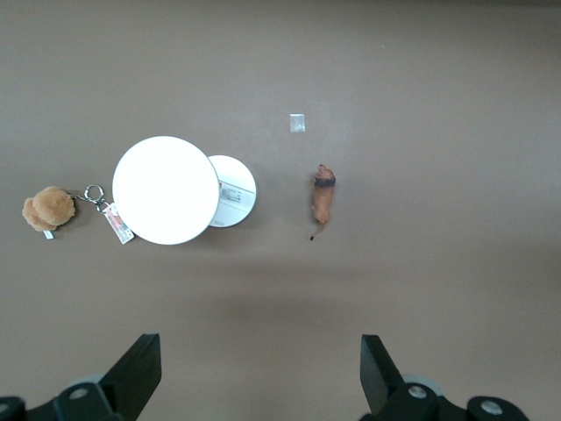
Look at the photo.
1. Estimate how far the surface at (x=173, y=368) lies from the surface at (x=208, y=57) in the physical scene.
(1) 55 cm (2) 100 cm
1
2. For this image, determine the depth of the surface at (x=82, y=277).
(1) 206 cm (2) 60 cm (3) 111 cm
2
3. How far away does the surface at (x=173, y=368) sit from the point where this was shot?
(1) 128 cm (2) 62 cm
2
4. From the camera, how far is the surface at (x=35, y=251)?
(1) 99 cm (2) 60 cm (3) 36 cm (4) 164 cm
2
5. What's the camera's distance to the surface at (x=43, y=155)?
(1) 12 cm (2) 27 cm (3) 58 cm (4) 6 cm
3
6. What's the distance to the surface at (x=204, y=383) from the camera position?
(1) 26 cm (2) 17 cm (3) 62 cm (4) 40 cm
3
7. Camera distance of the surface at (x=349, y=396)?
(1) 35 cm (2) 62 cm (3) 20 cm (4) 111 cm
2
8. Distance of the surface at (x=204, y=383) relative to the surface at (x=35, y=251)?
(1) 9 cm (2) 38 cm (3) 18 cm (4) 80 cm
2
